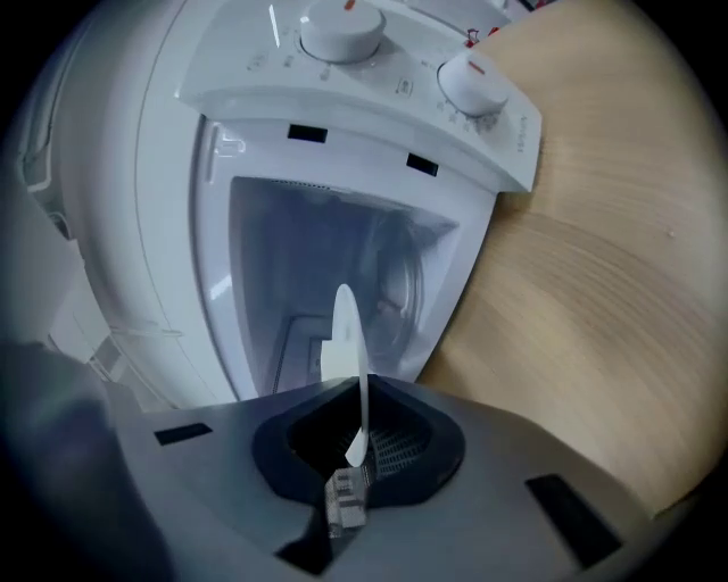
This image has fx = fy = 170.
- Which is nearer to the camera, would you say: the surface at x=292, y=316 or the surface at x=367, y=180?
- The surface at x=367, y=180
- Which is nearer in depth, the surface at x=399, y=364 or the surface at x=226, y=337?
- The surface at x=226, y=337
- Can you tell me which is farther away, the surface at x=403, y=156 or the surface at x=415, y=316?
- The surface at x=415, y=316
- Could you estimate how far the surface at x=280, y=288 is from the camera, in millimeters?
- About 350 mm
